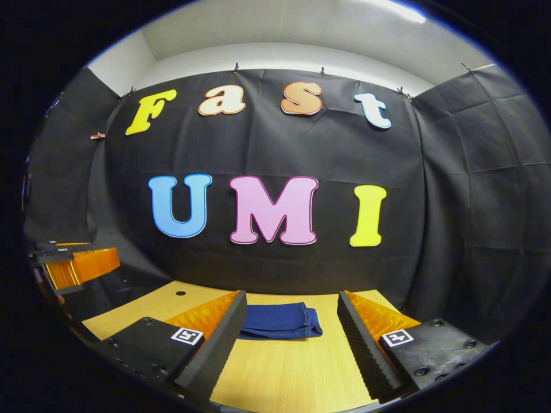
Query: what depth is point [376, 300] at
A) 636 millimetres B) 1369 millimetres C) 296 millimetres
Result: A
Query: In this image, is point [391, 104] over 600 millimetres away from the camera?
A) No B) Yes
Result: B
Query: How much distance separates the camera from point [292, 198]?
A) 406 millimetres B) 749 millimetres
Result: B
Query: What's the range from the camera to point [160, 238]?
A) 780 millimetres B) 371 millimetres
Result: A
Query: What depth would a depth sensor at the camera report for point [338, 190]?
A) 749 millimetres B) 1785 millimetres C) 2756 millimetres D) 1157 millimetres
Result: A
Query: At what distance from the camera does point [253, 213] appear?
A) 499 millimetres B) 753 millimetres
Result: B
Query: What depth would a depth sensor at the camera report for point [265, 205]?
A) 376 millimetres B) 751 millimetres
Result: B
